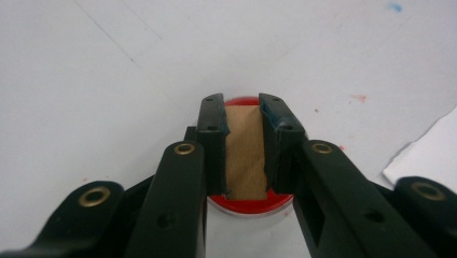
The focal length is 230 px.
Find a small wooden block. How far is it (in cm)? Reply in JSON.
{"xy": [245, 156], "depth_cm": 9.6}
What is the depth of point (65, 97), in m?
0.18
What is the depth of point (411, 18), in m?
0.20
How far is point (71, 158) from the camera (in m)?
0.17
